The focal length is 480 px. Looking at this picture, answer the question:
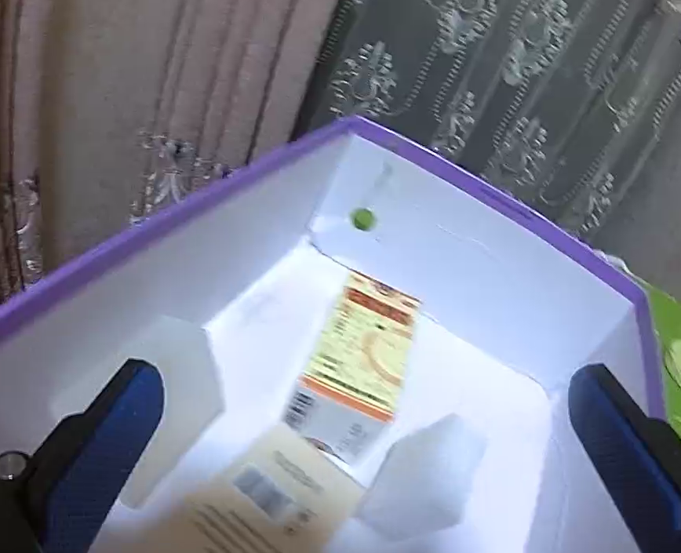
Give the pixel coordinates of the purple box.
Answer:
(140, 242)

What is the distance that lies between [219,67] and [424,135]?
458mm

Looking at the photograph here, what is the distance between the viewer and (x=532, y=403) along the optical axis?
0.344 meters

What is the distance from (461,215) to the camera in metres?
0.328

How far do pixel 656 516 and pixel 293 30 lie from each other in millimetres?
852

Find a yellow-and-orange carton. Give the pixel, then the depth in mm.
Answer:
(364, 360), 253 mm

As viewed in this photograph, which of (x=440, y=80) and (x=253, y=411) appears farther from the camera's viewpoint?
(x=440, y=80)

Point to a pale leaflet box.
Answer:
(242, 532)

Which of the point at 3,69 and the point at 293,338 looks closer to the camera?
the point at 293,338

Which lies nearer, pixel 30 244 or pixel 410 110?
pixel 30 244

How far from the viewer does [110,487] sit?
0.082 metres

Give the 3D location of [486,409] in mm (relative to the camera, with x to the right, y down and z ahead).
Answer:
(103, 96, 323)

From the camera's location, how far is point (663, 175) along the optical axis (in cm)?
76.4

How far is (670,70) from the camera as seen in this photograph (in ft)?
2.254

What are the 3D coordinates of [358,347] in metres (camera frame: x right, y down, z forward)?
(0.009, 0.038, 0.259)

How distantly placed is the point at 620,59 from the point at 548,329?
0.728m

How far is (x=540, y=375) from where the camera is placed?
0.353m

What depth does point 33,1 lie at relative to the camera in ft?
1.556

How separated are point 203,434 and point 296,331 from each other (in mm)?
102

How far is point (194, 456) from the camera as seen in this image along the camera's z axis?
0.738 ft
